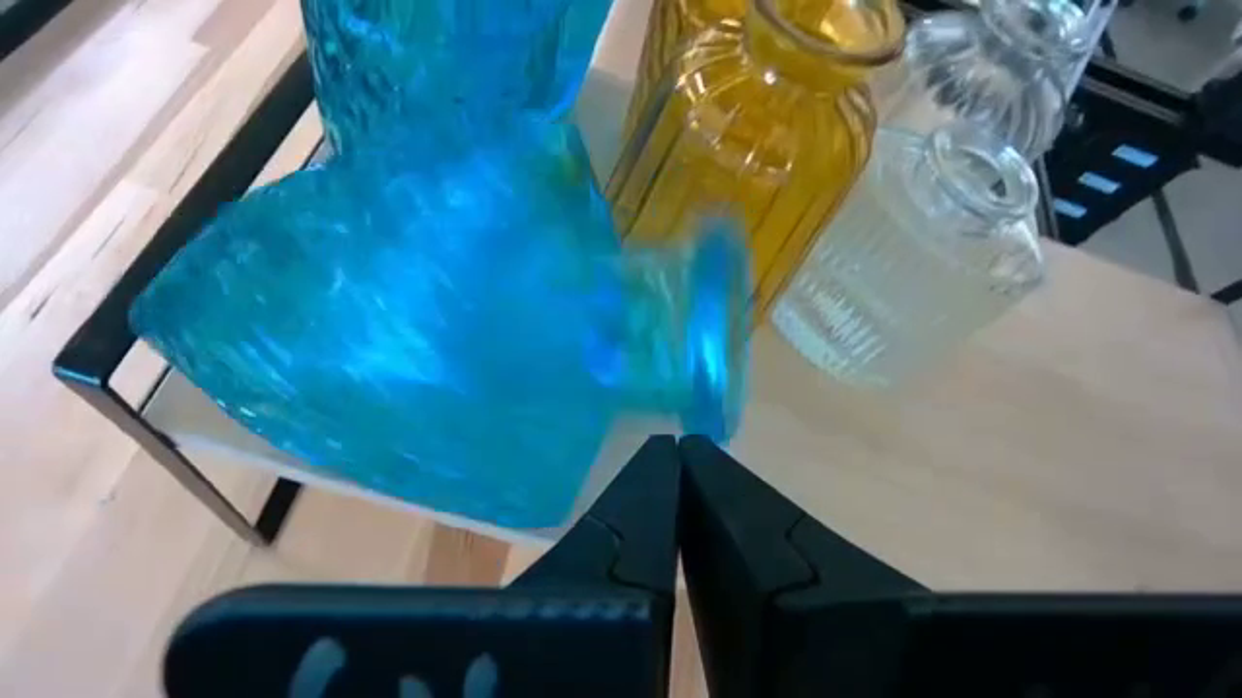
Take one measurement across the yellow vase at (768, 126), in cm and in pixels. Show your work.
Actual size ≈ 5.1 cm
Endpoints: (668, 68), (856, 177)
Size in pixels = √((856 - 668)² + (177 - 68)²) = 217 px
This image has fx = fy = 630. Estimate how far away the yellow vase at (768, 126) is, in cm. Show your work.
Distance = focal length × actual size / size in pixels = 630 × 5.1 / 217 = 14.8 cm
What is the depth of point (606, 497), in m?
0.078
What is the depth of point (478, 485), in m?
0.125
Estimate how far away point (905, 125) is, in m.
0.188
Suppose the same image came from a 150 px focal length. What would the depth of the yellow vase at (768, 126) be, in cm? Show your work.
Distance = focal length × actual size / size in pixels = 150 × 5.1 / 217 = 3.5 cm
